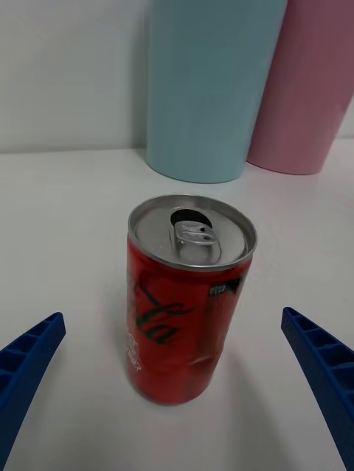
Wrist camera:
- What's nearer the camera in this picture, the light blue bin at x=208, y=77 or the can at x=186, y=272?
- The can is nearer the lens.
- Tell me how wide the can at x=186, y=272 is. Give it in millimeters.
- I'd estimate 47 millimeters.
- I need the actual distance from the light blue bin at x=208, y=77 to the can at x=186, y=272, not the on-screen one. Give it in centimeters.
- 29.0 centimeters
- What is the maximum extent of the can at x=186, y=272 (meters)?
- It comes to about 0.105 meters.
